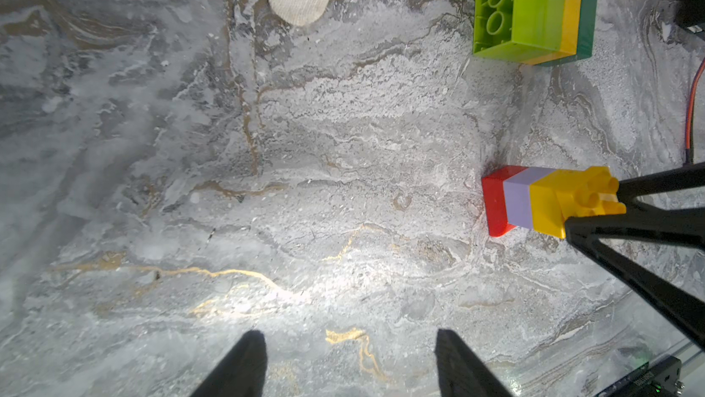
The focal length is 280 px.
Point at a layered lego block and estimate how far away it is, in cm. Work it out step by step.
Position in the image: (532, 197)
Opposite edges: (553, 235), (554, 168)
Apparent size = sqrt((554 - 553)**2 + (235 - 168)**2) = 67 px
True size ~ 4.3 cm
Depth = focal length * true size / apparent size = 280 * 4.3 / 67 = 18.0 cm
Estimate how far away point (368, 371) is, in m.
0.199
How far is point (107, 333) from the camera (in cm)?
13.3
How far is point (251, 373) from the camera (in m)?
0.086
